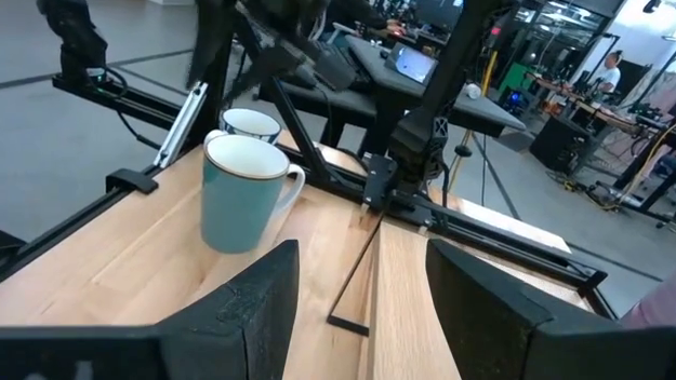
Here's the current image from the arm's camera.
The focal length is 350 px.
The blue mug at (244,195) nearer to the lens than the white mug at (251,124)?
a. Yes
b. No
a. Yes
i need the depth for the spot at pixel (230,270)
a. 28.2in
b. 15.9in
b. 15.9in
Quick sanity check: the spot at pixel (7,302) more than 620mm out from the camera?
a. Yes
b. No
b. No
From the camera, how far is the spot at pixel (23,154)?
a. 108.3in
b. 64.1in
b. 64.1in
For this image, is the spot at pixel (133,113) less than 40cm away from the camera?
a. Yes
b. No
b. No
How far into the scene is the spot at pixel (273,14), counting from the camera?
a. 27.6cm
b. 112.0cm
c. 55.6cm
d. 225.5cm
a. 27.6cm
